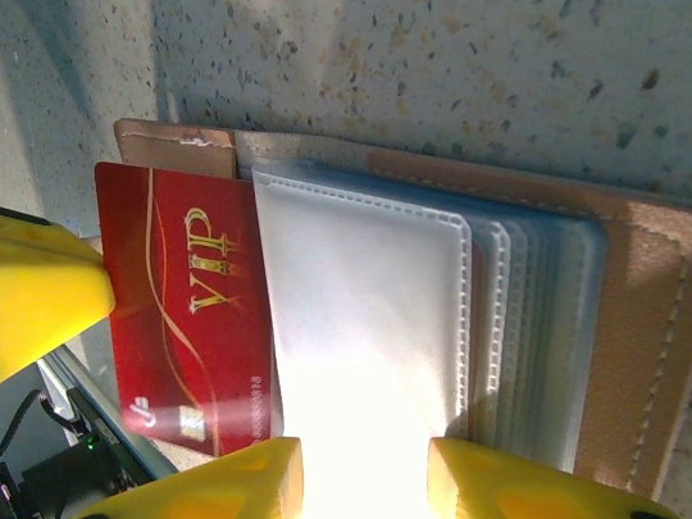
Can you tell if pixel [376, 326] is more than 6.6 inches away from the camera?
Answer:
no
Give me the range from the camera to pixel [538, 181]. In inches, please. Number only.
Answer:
2.9
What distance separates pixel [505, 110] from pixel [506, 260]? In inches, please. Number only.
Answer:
0.9
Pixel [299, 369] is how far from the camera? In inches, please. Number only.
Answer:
4.5
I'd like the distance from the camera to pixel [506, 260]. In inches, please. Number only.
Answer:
2.8
